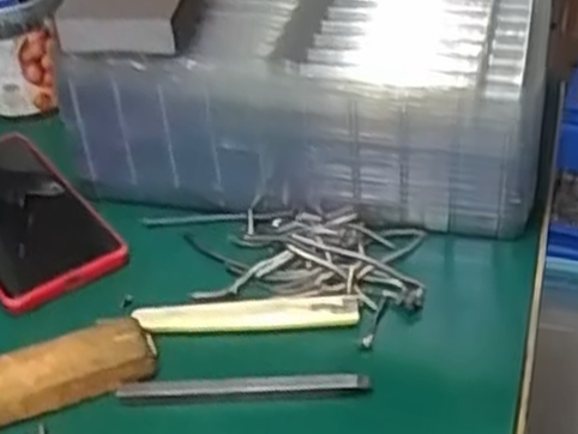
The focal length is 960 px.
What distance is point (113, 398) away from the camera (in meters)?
0.48

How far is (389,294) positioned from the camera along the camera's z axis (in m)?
0.53

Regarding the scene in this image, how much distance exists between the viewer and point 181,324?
51.7 cm

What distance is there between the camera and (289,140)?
547mm

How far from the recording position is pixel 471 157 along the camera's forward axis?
0.53 meters

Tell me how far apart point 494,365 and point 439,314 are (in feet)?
0.18

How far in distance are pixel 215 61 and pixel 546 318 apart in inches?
18.38

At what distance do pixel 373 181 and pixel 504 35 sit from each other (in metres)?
0.11

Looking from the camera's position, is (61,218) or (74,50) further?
(61,218)

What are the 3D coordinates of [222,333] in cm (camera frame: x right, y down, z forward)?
(-3.6, 6.3, 51.8)

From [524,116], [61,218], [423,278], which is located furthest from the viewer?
[61,218]

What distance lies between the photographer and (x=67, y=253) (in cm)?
74.9

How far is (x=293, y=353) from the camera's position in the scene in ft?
1.72

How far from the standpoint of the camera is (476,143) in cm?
52.3

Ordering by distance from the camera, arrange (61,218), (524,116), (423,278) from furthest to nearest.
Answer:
(61,218) → (423,278) → (524,116)

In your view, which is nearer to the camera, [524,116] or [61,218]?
[524,116]

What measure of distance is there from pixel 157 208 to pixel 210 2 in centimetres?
13.0

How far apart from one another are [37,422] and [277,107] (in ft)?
0.68

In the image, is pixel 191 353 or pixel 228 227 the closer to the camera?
pixel 191 353

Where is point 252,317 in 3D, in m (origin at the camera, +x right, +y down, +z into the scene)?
(-0.020, 0.054, 0.518)

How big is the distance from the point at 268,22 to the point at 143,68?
82 mm

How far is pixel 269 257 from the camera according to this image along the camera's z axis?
0.56 meters

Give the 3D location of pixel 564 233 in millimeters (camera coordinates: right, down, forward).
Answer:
(407, 24, 1413)
